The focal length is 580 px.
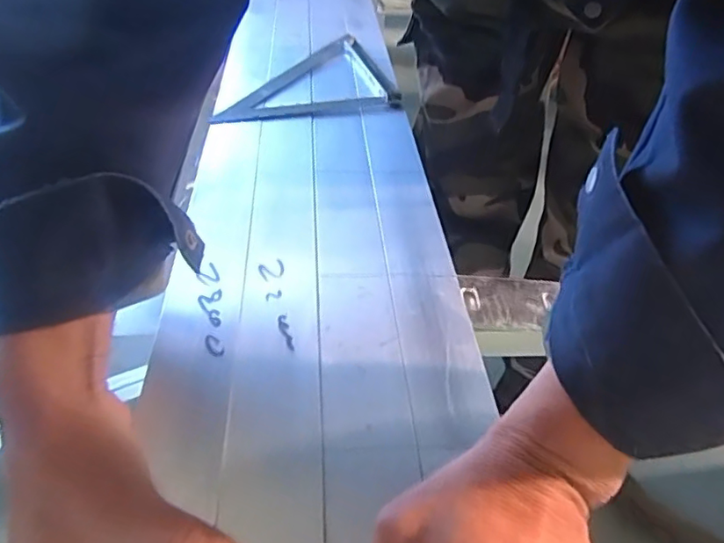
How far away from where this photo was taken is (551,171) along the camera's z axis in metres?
0.60

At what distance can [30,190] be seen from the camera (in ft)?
0.89

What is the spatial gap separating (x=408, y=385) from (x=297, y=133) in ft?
1.00

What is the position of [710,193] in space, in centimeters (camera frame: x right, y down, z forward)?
(13.5, -3.0, 21.9)

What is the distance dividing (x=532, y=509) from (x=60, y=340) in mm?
227

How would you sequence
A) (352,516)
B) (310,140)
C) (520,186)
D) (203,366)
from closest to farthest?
(352,516), (203,366), (310,140), (520,186)

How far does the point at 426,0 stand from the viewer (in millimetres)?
551

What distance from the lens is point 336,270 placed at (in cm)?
41.7

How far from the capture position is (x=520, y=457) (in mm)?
260

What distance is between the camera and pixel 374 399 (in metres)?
0.34

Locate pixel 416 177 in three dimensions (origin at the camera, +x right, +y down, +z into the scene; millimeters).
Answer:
(49, -84, 507)

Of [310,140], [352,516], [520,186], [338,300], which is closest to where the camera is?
[352,516]

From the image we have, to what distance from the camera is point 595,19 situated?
455 millimetres

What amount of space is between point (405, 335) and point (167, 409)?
0.482 ft

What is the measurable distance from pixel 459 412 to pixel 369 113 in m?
0.36

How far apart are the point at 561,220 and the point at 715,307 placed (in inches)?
15.37

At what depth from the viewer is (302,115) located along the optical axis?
0.58m

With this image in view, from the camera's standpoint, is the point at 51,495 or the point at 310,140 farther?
the point at 310,140

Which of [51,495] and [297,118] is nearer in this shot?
[51,495]

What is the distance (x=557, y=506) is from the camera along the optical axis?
25.5 cm

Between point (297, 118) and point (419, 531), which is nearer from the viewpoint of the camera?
point (419, 531)

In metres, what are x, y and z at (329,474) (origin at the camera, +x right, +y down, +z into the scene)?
(-0.016, 0.101, 0.306)

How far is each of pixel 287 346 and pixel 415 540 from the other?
150 millimetres
